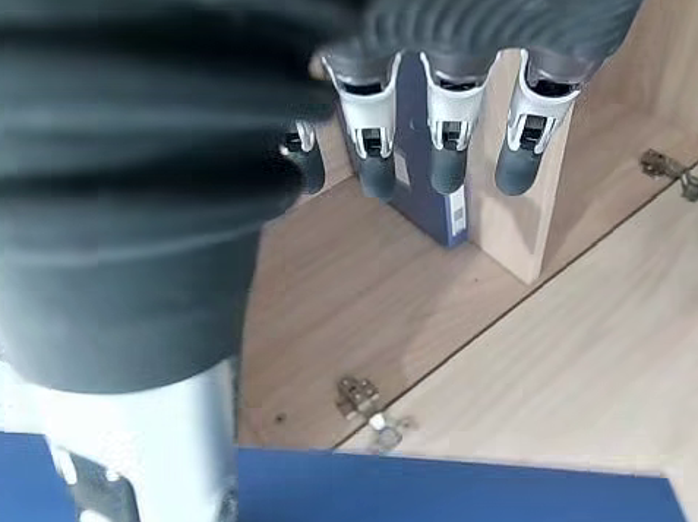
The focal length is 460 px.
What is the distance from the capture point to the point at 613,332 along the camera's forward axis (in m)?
0.551

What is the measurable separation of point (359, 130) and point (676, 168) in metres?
0.668

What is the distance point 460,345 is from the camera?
54.6cm

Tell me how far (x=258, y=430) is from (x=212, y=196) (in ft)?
1.683

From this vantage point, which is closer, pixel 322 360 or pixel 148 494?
pixel 148 494

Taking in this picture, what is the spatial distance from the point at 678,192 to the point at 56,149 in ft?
2.517

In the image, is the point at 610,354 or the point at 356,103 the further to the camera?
the point at 610,354

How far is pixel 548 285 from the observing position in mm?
575

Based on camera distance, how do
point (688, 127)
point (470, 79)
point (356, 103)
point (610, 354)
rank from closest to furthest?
point (470, 79) → point (356, 103) → point (610, 354) → point (688, 127)

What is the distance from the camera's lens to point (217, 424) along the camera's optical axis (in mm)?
77

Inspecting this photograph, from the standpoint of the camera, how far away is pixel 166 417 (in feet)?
0.217

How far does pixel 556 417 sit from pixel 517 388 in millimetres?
52

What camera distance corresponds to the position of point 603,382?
526 millimetres

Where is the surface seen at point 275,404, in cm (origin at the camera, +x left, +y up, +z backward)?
(8.5, -16.8, -53.2)

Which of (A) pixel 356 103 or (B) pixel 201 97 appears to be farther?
(A) pixel 356 103

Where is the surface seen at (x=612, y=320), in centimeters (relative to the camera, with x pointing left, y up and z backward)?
(-32.3, -7.4, -55.7)

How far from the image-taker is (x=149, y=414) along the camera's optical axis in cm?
6.4

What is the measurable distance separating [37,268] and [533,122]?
136 mm

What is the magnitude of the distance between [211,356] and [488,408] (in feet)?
1.653

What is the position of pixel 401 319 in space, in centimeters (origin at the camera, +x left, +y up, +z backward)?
(-6.7, -7.4, -57.6)

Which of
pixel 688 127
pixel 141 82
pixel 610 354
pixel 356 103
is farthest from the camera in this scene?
pixel 688 127

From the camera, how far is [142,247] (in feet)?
0.168

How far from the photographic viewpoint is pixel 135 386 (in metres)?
0.061
